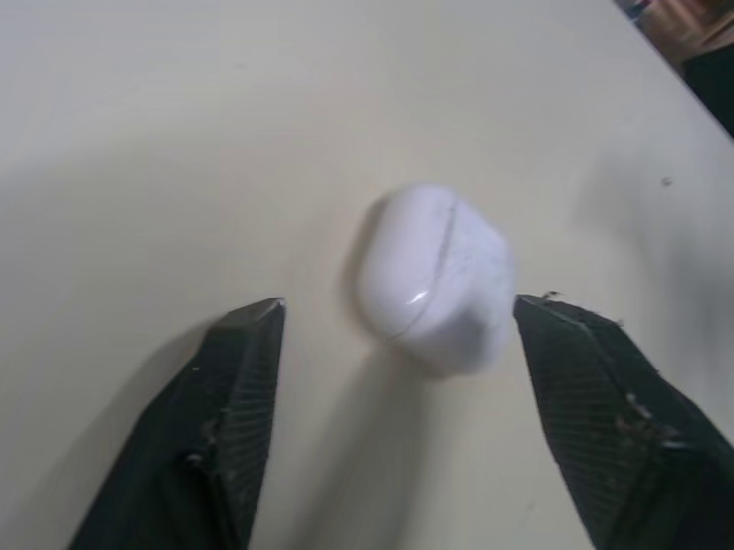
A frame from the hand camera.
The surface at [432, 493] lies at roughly 108mm from the camera.
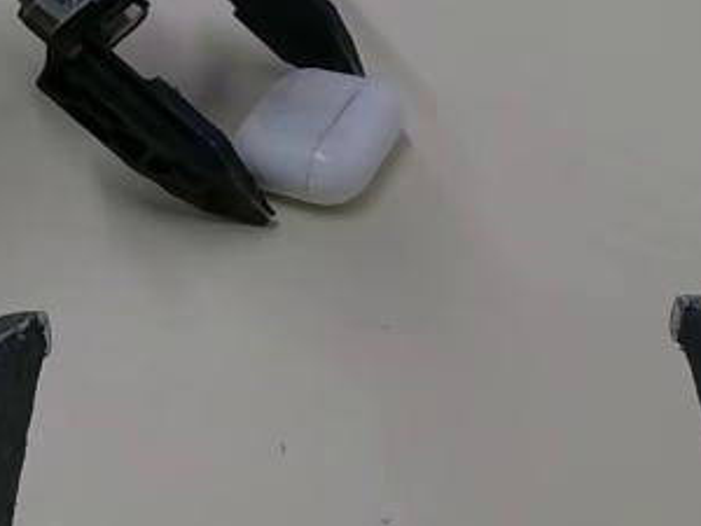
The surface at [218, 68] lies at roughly 371mm from the camera.
